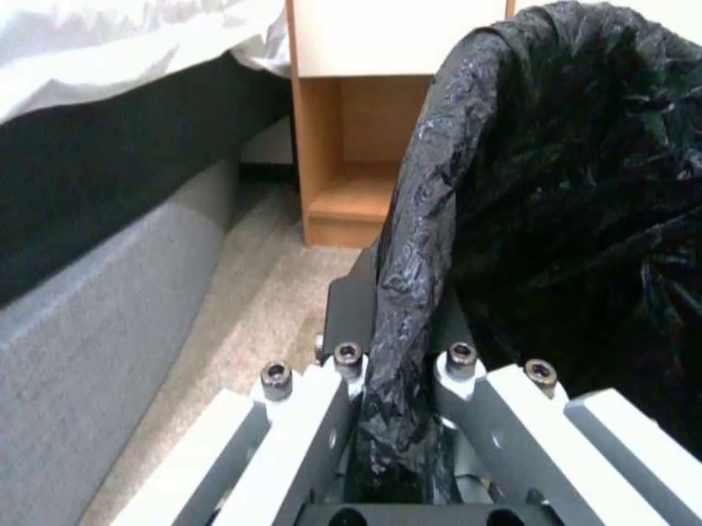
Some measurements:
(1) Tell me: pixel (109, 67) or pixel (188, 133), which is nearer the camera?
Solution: pixel (109, 67)
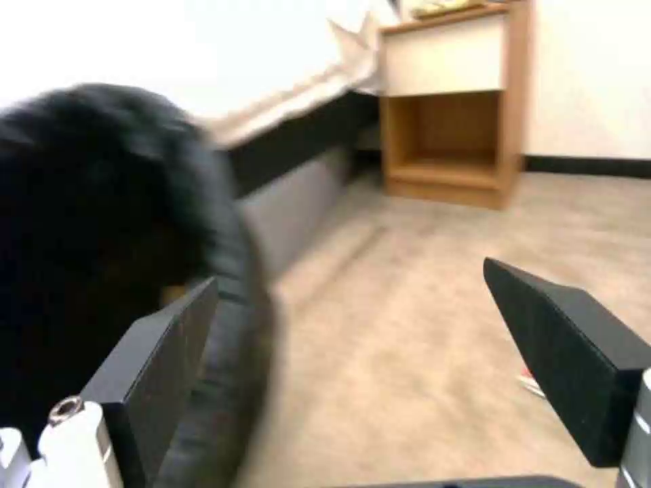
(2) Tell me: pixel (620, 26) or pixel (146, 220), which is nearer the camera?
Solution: pixel (146, 220)
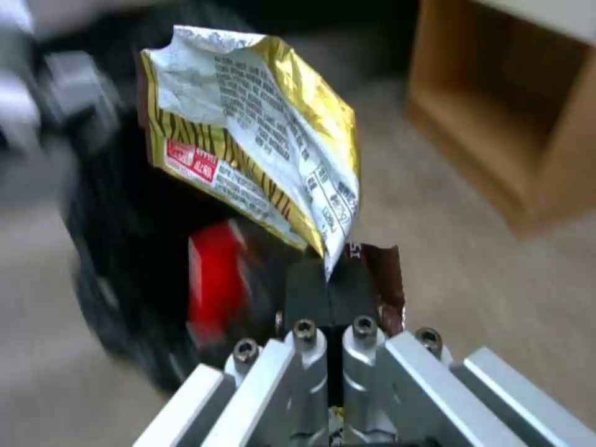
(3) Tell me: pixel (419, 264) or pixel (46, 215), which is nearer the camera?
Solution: pixel (419, 264)
